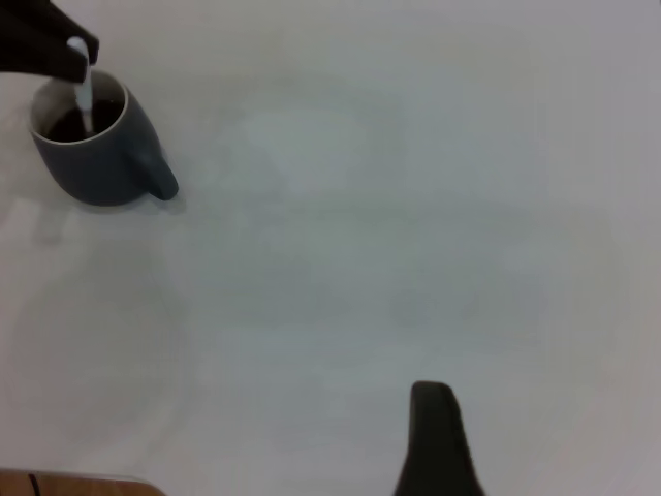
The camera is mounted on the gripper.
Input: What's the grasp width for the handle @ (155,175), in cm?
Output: 2.6 cm
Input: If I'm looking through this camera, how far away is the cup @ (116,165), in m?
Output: 0.510 m
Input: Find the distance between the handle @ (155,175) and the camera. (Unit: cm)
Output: 52.3 cm
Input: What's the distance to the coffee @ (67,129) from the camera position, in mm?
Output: 530 mm
